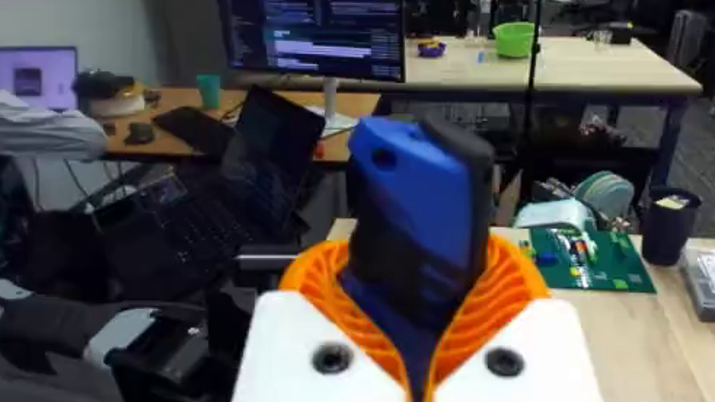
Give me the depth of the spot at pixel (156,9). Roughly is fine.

The depth is 3.2 m.

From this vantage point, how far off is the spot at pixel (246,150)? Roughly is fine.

1.0 m.

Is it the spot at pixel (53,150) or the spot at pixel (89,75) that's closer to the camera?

The spot at pixel (53,150), I think.

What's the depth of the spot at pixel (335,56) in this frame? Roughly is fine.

Roughly 1.5 m from the viewpoint.

